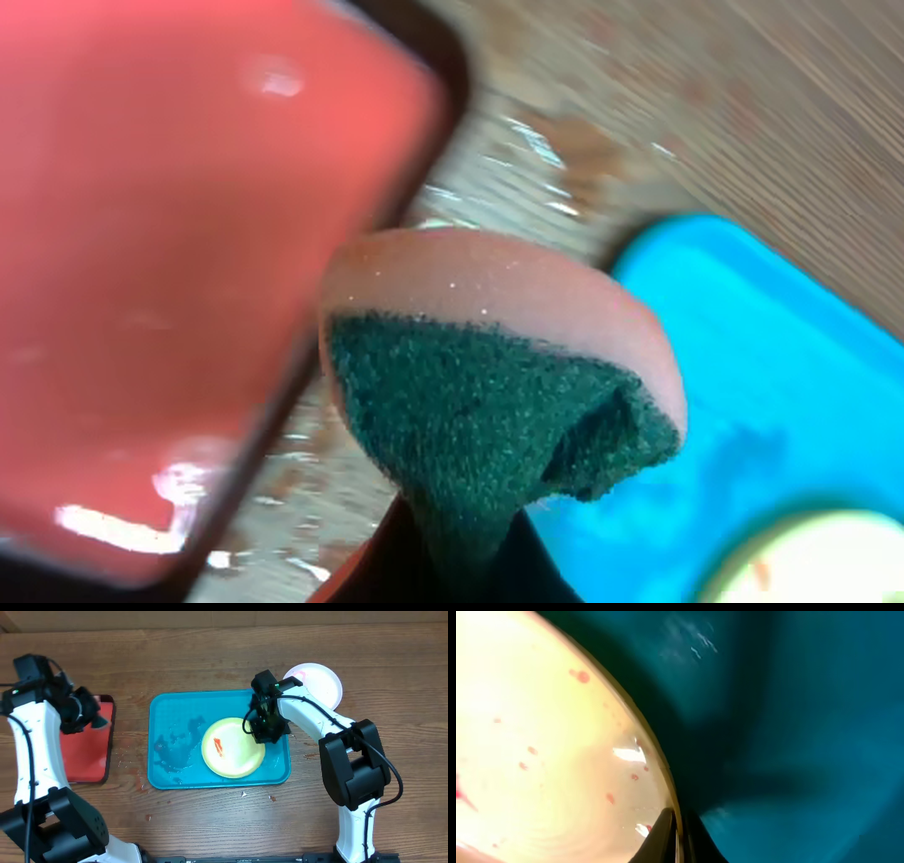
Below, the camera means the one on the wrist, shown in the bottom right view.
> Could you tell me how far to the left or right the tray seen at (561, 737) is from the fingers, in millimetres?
44 mm to the left
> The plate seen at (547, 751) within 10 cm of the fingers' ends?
yep
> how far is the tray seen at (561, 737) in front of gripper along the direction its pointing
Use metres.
0.006 m
